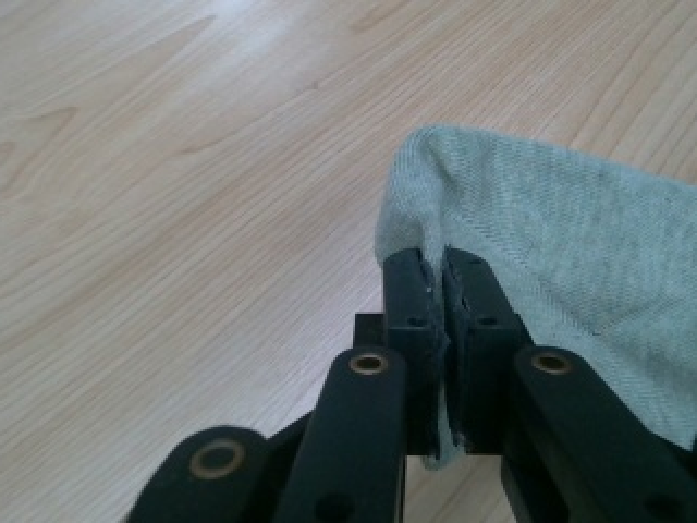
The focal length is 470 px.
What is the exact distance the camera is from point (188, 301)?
15.6 cm

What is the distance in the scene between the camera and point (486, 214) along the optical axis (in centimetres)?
12.3

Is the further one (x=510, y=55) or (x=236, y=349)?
(x=510, y=55)

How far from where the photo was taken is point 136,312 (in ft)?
0.511

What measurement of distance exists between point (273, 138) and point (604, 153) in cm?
12.6

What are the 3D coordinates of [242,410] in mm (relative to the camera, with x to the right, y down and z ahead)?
(-31, 44, 141)

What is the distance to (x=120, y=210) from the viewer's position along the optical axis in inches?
6.78

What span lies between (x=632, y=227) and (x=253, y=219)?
0.120 metres

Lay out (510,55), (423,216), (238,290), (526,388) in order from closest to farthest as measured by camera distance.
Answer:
(526,388) < (423,216) < (238,290) < (510,55)

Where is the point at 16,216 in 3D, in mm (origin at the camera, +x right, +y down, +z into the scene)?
(-116, -16, 173)

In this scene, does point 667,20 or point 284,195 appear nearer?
point 284,195

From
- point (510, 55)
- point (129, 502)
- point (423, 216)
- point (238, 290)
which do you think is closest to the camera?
point (423, 216)

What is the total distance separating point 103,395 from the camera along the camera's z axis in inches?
5.72

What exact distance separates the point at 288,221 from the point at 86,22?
0.138 m

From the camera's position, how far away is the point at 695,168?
0.168 meters

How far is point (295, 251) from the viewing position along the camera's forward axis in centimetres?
16.2

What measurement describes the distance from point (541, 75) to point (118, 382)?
0.193m

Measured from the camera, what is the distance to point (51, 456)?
13.9 cm

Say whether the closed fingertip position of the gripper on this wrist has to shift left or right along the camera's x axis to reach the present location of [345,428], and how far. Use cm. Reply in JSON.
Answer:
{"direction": "left", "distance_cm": 1.8}

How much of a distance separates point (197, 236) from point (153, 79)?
77 millimetres

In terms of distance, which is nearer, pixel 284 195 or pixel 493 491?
pixel 493 491

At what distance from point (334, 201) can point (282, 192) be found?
0.063 ft

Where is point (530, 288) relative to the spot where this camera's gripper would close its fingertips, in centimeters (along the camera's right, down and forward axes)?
(2.9, -0.1, 0.7)

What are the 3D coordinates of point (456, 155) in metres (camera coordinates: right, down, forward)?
(0.028, -0.027, 0.120)

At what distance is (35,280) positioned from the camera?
0.163 m

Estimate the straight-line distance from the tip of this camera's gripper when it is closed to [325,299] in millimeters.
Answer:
49

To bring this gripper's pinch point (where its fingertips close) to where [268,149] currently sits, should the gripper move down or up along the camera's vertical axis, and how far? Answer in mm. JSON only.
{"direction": "up", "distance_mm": 50}
